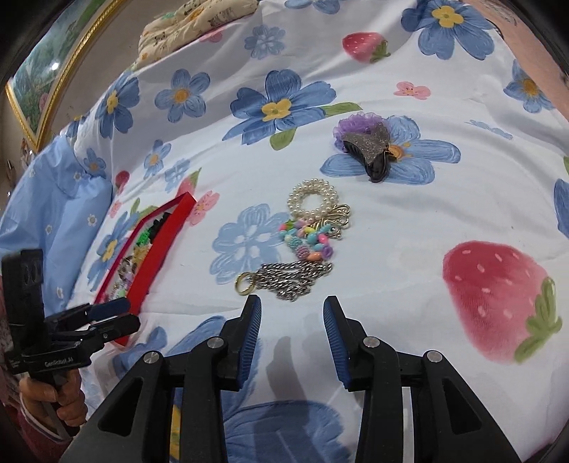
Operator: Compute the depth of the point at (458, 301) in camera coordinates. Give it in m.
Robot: about 0.111 metres
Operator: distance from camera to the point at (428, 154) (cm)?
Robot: about 20.8 centimetres
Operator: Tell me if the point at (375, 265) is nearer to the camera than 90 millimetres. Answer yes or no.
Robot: no
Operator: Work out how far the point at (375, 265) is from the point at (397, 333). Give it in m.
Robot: about 0.060 metres
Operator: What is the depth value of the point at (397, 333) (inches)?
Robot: about 4.6 inches
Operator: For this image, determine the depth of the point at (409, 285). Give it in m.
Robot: about 0.136 metres
